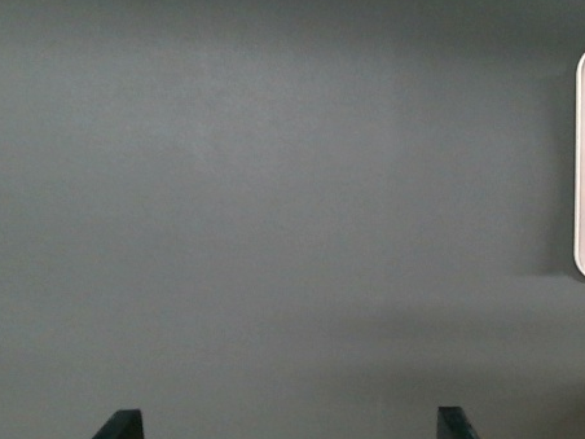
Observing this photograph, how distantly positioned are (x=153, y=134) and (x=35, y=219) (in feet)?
0.553

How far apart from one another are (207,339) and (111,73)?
1.042ft

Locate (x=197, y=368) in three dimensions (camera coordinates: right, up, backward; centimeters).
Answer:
(-11.1, -17.5, -58.7)

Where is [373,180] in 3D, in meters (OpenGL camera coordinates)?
(0.091, 0.043, -0.563)

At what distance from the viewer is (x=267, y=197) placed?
57.2 cm

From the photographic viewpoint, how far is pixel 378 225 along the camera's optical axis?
0.565 metres

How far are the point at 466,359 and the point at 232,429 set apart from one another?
0.289 meters

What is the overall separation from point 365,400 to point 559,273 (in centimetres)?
26.8

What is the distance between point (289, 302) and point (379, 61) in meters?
0.287

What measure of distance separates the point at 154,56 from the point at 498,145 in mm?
393

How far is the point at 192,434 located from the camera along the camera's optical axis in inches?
23.31

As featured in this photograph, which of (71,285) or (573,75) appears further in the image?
(71,285)

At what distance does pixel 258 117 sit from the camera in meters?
0.568

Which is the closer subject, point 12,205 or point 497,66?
point 497,66

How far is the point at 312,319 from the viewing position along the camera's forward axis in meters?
0.575

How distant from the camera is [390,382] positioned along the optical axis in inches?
22.54

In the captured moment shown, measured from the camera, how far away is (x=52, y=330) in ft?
1.958

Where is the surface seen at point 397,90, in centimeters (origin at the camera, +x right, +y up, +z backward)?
(11.7, 14.2, -55.6)

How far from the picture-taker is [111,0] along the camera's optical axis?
0.573m

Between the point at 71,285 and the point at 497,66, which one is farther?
the point at 71,285

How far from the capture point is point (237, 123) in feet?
1.870
